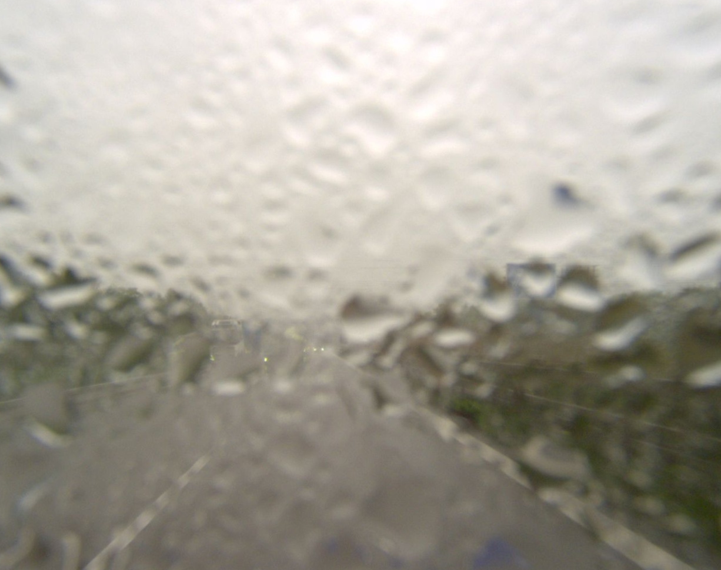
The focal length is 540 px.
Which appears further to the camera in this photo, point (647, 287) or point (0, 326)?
point (647, 287)

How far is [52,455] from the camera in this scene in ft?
19.7

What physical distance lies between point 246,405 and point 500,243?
147 feet

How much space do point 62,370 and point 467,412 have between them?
99.5ft

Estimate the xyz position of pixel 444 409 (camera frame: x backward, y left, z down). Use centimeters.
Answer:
(-1166, -177, 278)

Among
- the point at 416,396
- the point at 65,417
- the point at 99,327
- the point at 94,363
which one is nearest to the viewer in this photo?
the point at 65,417

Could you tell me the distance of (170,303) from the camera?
233ft

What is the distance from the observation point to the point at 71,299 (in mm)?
42727

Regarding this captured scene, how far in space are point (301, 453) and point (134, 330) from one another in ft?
164

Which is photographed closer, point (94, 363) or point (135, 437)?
point (135, 437)

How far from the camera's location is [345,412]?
12283mm

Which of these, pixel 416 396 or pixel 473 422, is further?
pixel 416 396

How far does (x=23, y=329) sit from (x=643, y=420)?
122 ft

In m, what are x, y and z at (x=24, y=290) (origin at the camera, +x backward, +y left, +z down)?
(-34.19, 22.51, 0.47)

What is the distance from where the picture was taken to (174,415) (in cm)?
1195

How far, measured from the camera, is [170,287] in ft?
253

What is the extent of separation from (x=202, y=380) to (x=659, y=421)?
39.1 feet

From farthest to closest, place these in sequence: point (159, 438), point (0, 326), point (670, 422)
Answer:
point (0, 326) > point (159, 438) > point (670, 422)

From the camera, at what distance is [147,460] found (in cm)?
747

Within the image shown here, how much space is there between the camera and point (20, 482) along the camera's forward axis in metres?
5.32

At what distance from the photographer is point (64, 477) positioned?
600 centimetres

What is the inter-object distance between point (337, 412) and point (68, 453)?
6618 mm

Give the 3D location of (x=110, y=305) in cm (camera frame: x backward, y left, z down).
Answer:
(-5024, 2448, 205)
